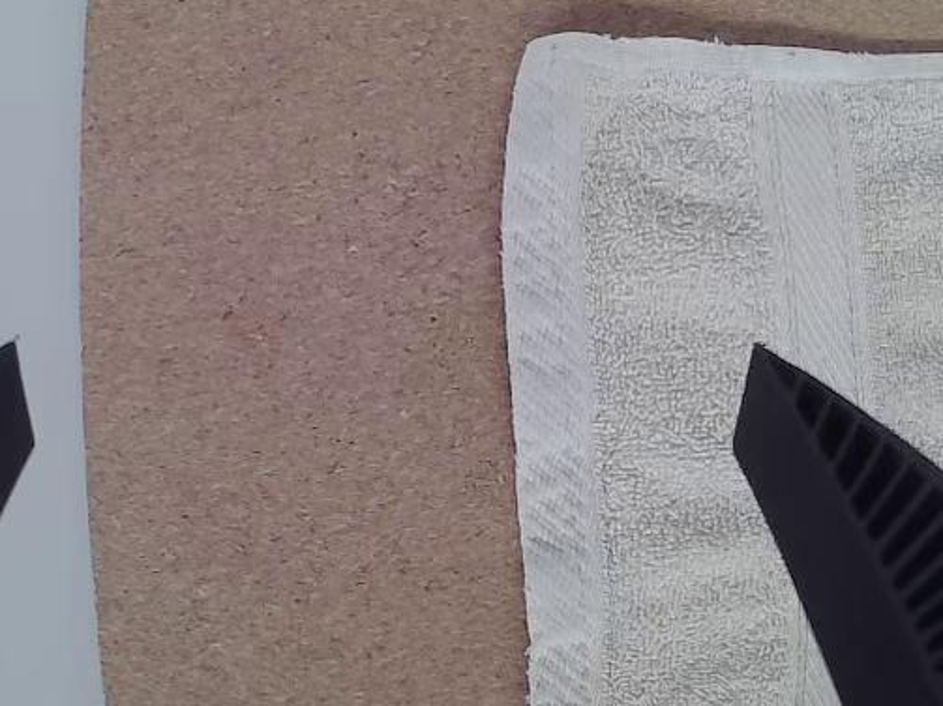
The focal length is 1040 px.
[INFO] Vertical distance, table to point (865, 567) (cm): 14
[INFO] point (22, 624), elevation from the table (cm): 0
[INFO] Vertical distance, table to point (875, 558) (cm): 14
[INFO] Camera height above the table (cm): 23
